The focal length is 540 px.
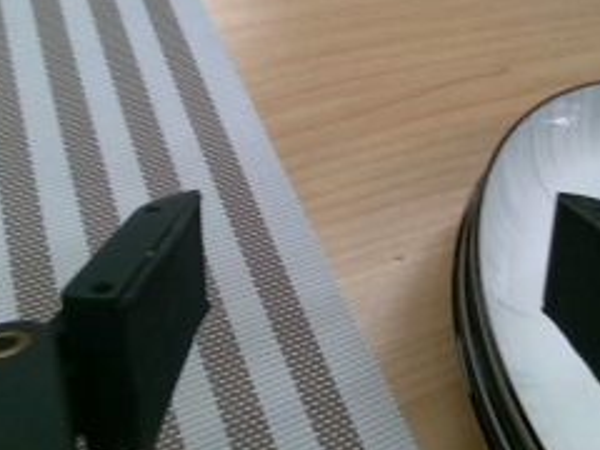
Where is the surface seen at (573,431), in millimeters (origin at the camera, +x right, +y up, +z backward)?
(79, -59, -154)

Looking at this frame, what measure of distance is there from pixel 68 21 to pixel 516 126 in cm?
18.5

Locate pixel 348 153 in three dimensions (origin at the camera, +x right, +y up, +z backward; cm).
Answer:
(1.9, 2.8, -21.1)

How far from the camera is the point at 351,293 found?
7.08 inches

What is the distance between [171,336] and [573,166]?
0.509 feet

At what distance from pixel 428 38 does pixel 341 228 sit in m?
0.12

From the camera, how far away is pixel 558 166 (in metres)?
0.18

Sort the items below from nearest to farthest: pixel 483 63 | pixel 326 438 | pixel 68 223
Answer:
pixel 326 438 → pixel 68 223 → pixel 483 63

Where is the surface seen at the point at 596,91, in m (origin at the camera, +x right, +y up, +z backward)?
(0.101, 0.046, -0.177)

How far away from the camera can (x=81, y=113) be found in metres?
0.20

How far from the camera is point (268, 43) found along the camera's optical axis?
238mm

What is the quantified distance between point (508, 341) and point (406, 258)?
4.5cm

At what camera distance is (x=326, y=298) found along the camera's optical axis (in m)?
0.18

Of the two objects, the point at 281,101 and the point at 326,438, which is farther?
the point at 281,101

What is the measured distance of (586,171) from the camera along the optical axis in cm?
18.5

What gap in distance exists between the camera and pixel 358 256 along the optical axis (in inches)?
7.39

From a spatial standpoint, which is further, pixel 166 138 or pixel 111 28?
pixel 111 28

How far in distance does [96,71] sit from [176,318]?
0.16m

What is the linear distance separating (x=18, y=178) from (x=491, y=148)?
0.18 m

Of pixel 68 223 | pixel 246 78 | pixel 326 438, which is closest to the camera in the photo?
pixel 326 438

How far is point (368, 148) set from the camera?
21.4cm

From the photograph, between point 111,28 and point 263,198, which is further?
point 111,28

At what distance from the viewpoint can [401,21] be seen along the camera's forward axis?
259 millimetres
